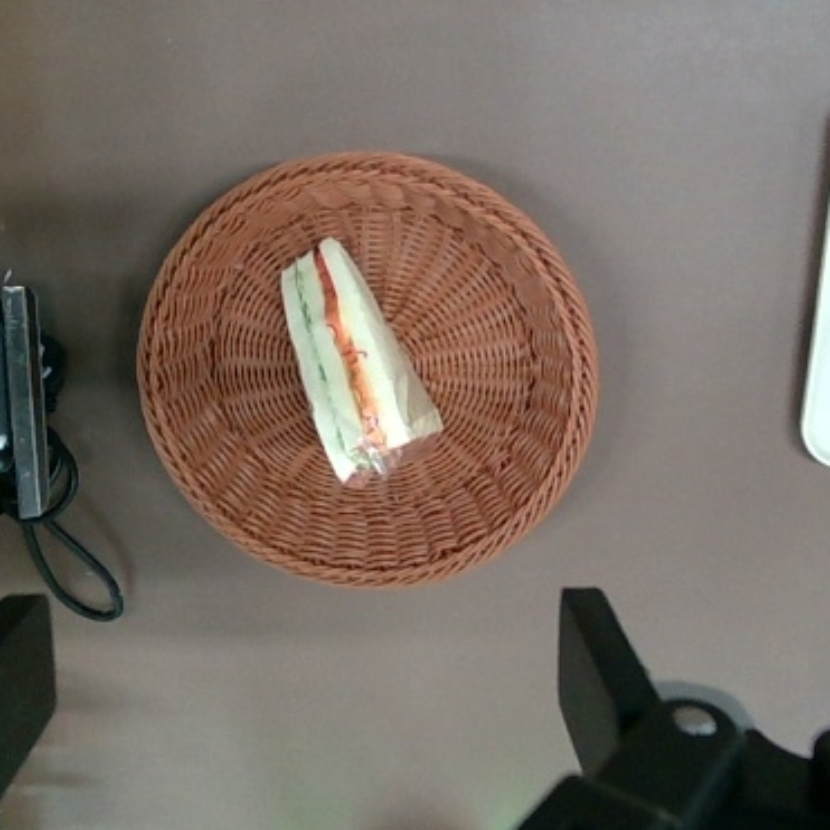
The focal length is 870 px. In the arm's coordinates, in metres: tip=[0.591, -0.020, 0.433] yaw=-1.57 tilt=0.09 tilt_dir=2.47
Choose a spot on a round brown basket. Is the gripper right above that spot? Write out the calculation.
Round brown basket: pixel (475, 291)
Going straight down, the gripper lands at: (432, 244)
Offset right in the picture ≈ 0.028 m
Offset up in the picture ≈ -0.032 m
Picture right, in the arm's axes = (cos(yaw), sin(yaw)) = (cos(-1.57), sin(-1.57)) = (0.001, -1.000)
Picture up, in the arm's axes = (-sin(yaw), cos(yaw)) = (1.000, 0.001)
Move = offset right · picture right + offset up · picture up = 0.028 · (0.001, -1.000) + (-0.032) · (1.000, 0.001) = (-0.032, -0.028) m
New position = tip + move = (0.591, -0.020) + (-0.032, -0.028) = (0.559, -0.048) m
Distance to move = √((-0.032)² + (-0.028)²) = 0.043 m
Lined up (within 0.02 m)? 0.043 ≥ 0.02, so no
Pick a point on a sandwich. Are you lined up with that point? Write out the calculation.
Sandwich: pixel (372, 408)
Going straight down, the gripper lands at: (432, 244)
Offset right in the picture ≈ -0.031 m
Offset up in the picture ≈ -0.078 m
Picture right, in the arm's axes = (cos(yaw), sin(yaw)) = (cos(-1.57), sin(-1.57)) = (0.001, -1.000)
Picture up, in the arm's axes = (-sin(yaw), cos(yaw)) = (1.000, 0.001)
Move = offset right · picture right + offset up · picture up = -0.031 · (0.001, -1.000) + (-0.078) · (1.000, 0.001) = (-0.078, 0.031) m
New position = tip + move = (0.591, -0.020) + (-0.078, 0.031) = (0.513, 0.011) m
Distance to move = √((-0.078)² + 0.031²) = 0.084 m
Lined up (within 0.02 m)? 0.084 ≥ 0.02, so no
